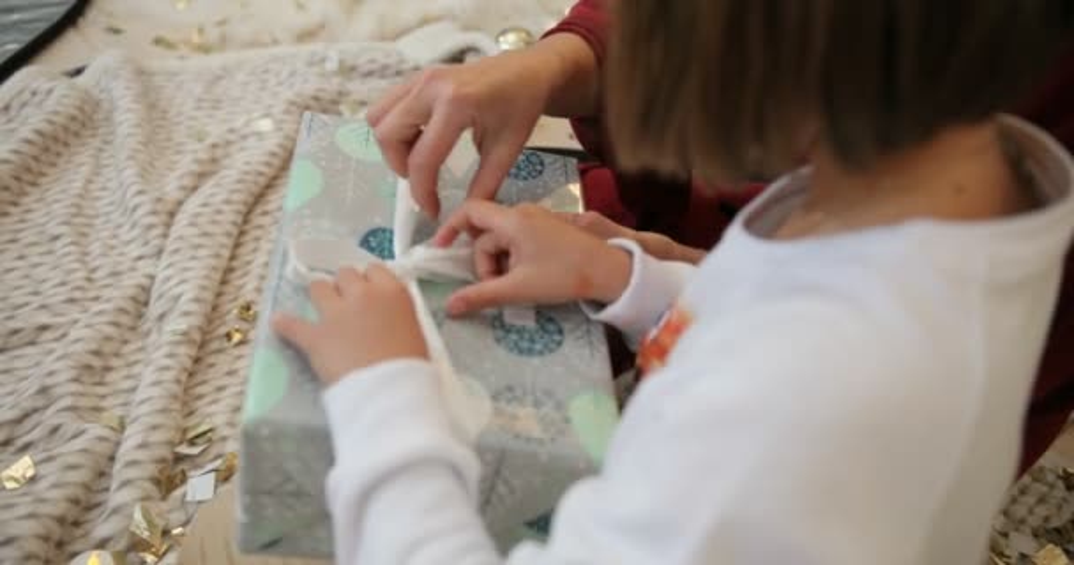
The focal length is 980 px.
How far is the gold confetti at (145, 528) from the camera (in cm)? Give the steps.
Opposite edges: (135, 505), (160, 554)
Real size: about 3.5 cm
Size in the image = sqrt((160 - 135)^2 + (554 - 505)^2) = 55 px
Distance from the camera = focal length * real size / size in the image = 980 * 3.5 / 55 = 62.4 cm
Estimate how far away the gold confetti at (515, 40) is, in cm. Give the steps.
Opposite edges: (495, 41), (533, 35)
Real size: about 4.5 cm
Size in the image = sqrt((533 - 495)^2 + (41 - 35)^2) = 38 px
Distance from the camera = focal length * real size / size in the image = 980 * 4.5 / 38 = 116.1 cm
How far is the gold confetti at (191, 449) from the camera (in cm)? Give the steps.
Opposite edges: (173, 448), (207, 448)
Real size: about 2.3 cm
Size in the image = 207 - 173 = 34 px
Distance from the camera = focal length * real size / size in the image = 980 * 2.3 / 34 = 66.3 cm
